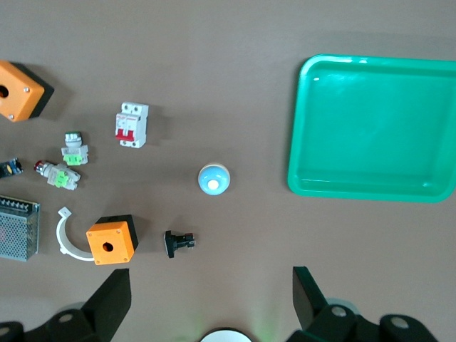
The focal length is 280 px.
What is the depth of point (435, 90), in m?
0.512
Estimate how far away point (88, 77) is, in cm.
51.4
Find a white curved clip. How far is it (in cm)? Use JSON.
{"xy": [67, 247], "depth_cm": 61.1}
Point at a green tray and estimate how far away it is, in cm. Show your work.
Location: (374, 130)
Edges: (371, 199), (377, 57)
Span in pixels = sqrt((377 - 371)^2 + (199 - 57)^2) = 142 px
Physical span: about 26.7 cm
Depth = focal length * physical span / span in pixels = 280 * 26.7 / 142 = 52.6 cm
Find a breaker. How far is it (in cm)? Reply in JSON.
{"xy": [132, 120], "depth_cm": 47.4}
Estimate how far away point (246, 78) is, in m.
0.511
